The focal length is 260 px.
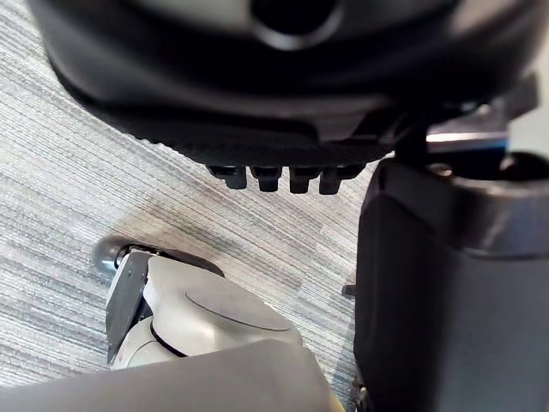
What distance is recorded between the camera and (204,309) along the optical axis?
0.534ft

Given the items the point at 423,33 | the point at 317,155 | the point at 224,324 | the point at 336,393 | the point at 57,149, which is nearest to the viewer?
the point at 423,33

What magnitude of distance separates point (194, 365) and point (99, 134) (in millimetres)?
428

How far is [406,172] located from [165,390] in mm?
91

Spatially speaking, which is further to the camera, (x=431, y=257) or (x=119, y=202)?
(x=119, y=202)

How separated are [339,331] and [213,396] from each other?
0.502 meters

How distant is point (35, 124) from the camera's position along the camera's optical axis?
361mm

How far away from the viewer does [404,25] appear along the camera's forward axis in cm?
3.4

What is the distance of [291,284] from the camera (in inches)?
19.54

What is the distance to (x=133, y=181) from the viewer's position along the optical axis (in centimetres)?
40.2

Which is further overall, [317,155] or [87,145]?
[87,145]

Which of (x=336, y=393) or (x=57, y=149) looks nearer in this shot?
(x=57, y=149)

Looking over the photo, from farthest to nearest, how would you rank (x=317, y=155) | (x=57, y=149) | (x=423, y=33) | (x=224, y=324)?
1. (x=57, y=149)
2. (x=224, y=324)
3. (x=317, y=155)
4. (x=423, y=33)

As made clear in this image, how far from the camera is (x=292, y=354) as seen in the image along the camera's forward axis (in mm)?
123

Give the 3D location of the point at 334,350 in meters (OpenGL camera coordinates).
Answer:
(0.101, -0.269, -0.524)

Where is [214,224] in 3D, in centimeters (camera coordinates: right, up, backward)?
(-12.6, -0.9, -44.5)

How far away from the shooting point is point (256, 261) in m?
0.471

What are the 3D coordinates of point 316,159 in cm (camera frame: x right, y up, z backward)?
(0.8, 1.5, -6.4)

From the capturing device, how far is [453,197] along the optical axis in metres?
0.039

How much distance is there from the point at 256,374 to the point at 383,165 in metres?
0.092

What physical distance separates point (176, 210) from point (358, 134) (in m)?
0.421

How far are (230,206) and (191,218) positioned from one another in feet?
0.227

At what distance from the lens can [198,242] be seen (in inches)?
17.00
